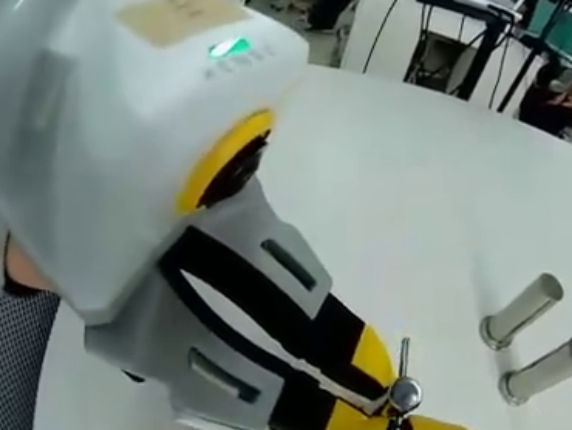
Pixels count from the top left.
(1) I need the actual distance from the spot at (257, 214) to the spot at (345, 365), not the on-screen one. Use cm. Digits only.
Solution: 6.8
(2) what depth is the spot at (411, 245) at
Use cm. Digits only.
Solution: 23.0
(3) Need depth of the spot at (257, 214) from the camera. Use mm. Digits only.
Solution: 123
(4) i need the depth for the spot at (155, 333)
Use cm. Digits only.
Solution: 8.5
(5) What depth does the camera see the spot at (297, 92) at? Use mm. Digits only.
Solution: 393
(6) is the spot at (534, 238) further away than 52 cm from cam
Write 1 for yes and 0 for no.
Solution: 0
